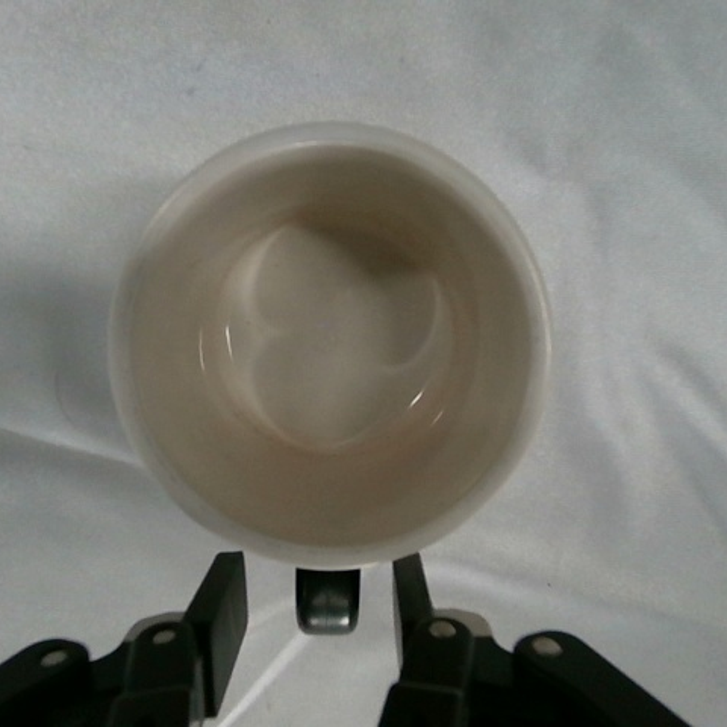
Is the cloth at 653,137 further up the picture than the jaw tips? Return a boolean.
True.
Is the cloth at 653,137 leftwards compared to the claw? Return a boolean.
False
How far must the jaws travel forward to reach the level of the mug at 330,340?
9.1 cm.
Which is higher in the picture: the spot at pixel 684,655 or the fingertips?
The fingertips.
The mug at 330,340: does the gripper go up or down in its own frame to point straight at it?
Up.
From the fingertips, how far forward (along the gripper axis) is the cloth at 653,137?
10.8 cm.
